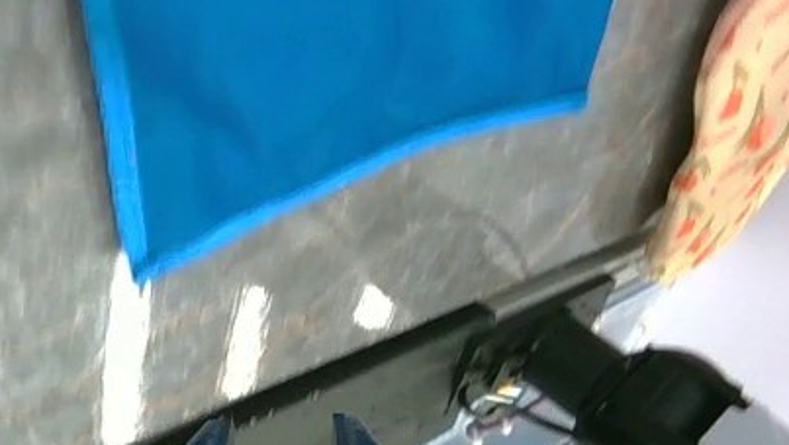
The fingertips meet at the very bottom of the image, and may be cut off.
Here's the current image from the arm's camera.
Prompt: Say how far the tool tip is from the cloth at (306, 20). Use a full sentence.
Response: The cloth at (306, 20) lies roughly 6.2 inches from the fingertips.

